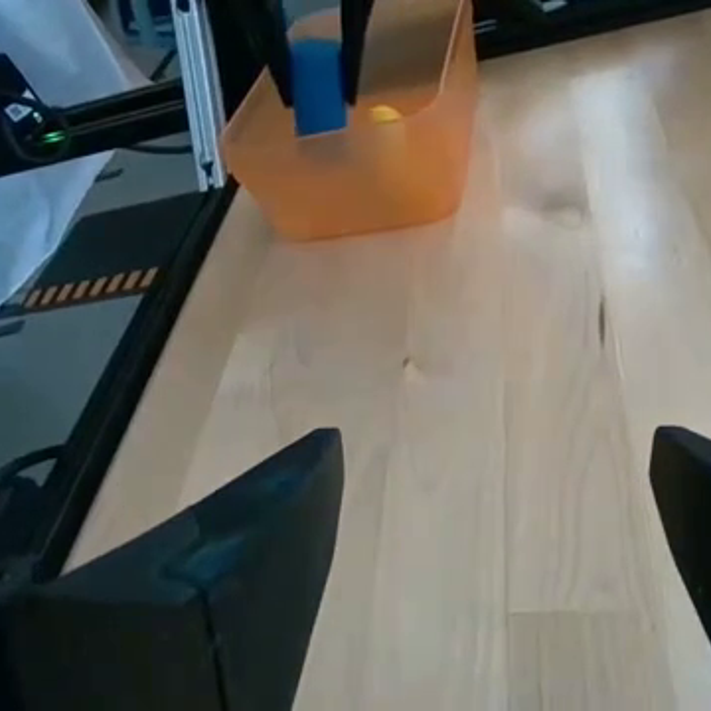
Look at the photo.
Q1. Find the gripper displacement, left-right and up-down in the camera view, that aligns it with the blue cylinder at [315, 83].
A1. left: 7.3 centimeters, up: 7.0 centimeters

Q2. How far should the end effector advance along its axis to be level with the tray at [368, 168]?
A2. about 25.8 centimeters

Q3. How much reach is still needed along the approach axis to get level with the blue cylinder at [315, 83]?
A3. about 26.9 centimeters

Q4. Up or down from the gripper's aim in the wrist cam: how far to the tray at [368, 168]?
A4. up: 2.8 centimeters

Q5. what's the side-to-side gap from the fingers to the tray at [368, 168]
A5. left: 4.5 centimeters

